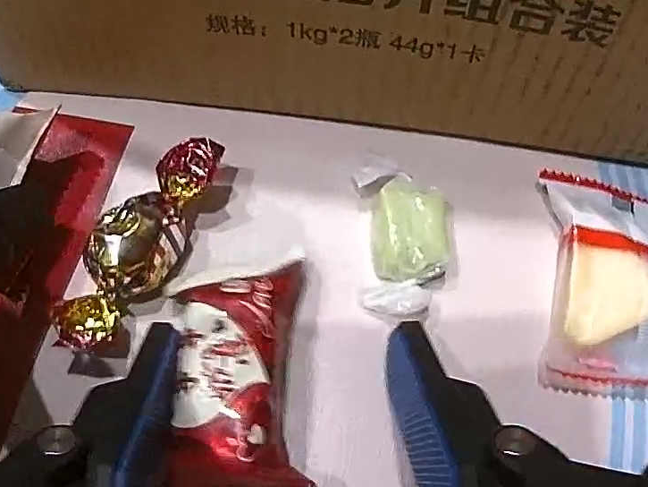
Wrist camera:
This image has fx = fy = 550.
If the wrist camera rolled 180 degrees about its lens axis, on which side of the pale green candy located at x=412, y=218 would the red-white pack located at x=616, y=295 appear, right or left? Left
Going straight to the pale green candy located at x=412, y=218 from the red-white pack, does the wrist move toward the image's left or right side? Left
